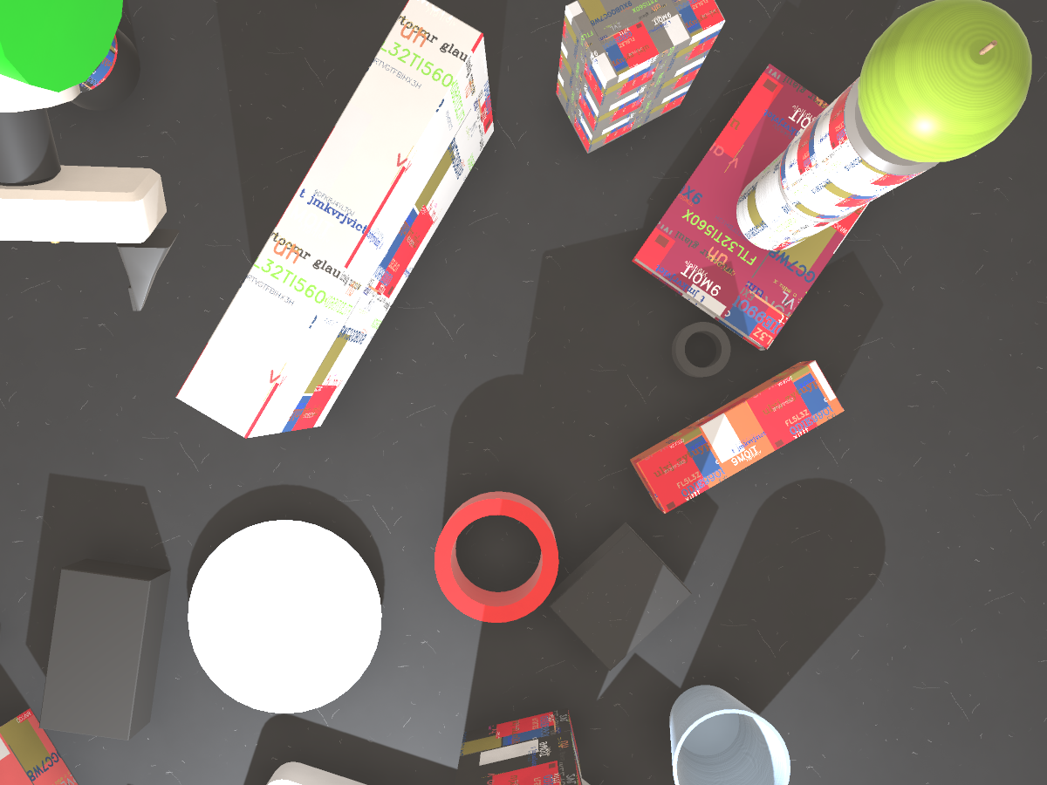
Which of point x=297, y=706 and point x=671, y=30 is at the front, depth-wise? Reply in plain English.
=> Going with point x=671, y=30.
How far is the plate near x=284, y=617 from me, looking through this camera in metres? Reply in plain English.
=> Close to 0.706 m.
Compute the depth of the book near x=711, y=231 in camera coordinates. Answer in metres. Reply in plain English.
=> About 0.689 m.
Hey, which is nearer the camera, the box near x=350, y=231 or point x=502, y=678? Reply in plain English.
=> Should be the box near x=350, y=231.
